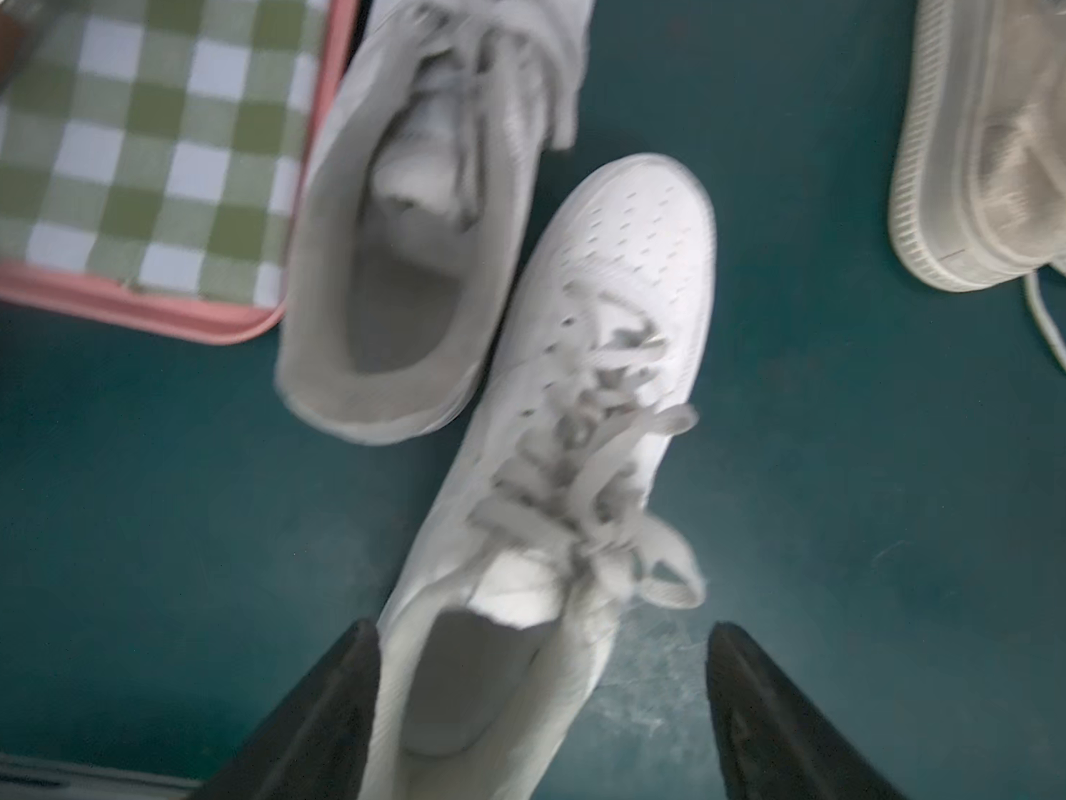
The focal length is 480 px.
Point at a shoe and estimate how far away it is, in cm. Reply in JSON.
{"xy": [458, 95], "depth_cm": 17.2}
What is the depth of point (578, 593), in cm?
15.2
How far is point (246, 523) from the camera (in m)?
0.234
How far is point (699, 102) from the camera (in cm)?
26.5
